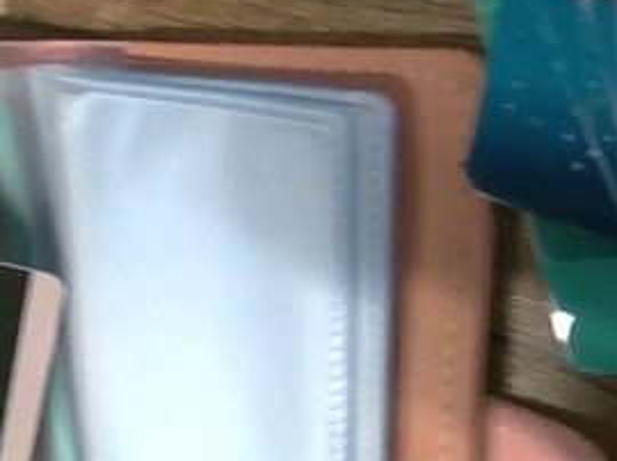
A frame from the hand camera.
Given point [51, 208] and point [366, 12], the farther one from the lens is point [51, 208].
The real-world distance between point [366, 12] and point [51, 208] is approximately 6 cm.
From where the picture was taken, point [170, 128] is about 12 cm away.
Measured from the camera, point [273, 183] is 12 cm away.
